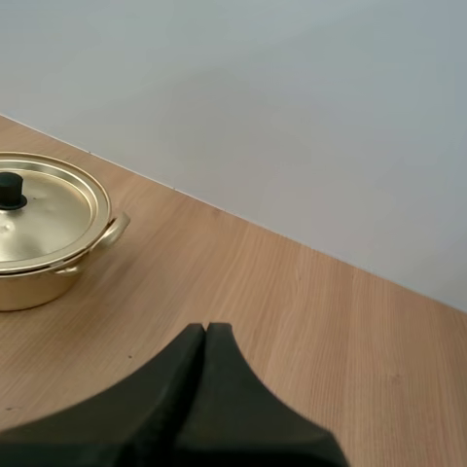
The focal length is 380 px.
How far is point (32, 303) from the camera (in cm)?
33.5
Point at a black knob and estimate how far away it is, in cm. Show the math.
Location: (8, 198)
Endpoints: (8, 172), (8, 209)
Span in pixels = 209 - 172 = 37 px
True span ~ 3.2 cm
Distance = focal length * true span / span in pixels = 380 * 3.2 / 37 = 32.9 cm
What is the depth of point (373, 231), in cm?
50.4
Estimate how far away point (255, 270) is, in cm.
47.2
